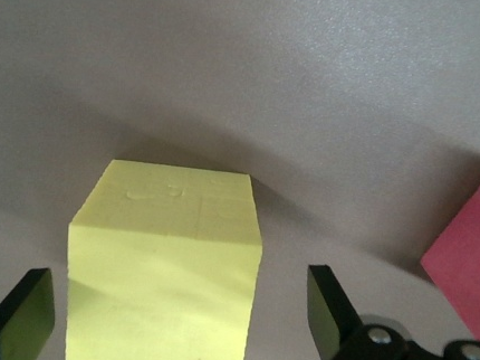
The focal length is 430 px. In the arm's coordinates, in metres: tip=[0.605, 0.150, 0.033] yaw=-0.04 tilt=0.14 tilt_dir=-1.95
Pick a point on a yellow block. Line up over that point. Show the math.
Yellow block: pixel (165, 238)
Where the gripper would land: (180, 274)
Offset right in the picture ~ -0.002 m
Offset up in the picture ~ 0.026 m
Picture right, in the arm's axes = (cos(yaw), sin(yaw)) = (cos(-0.04), sin(-0.04)) = (0.999, -0.040)
Picture up, in the arm's axes = (-sin(yaw), cos(yaw)) = (0.040, 0.999)
Move = offset right * picture right + offset up * picture up = -0.002 * (0.999, -0.040) + 0.026 * (0.040, 0.999) = (-0.001, 0.026) m
Goal = tip + move = (0.605, 0.150) + (-0.001, 0.026) = (0.604, 0.176) m
Length of the move = sqrt((-0.001)**2 + 0.026**2) = 0.026 m
Lined up before moving (within 0.02 m)? 0.026 >= 0.02, so no
